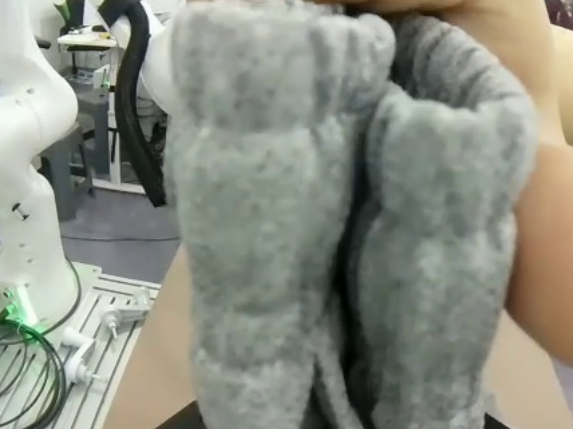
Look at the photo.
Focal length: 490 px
Please tell me the depth of the point at column 26, row 64 as seen from the camera. [inches] around 24.7 in
In this picture, how far from the camera is the point at column 101, row 388, in inches? around 26.9 in
how far away is the point at column 176, row 242 from the point at column 115, row 332
[inches] around 60.2 in
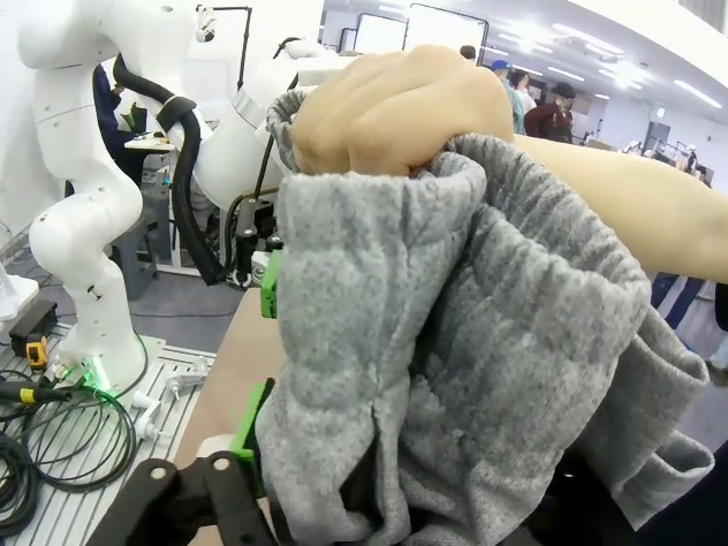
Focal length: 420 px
Please tell me the depth of the point at column 58, row 471 as seen from the camera. [inches] around 19.9 in
In this picture, how far from the camera is the point at column 151, row 376, in inches? around 29.9 in
how far away is the point at column 389, row 28 from the point at column 58, row 471
[inches] around 197.2 in
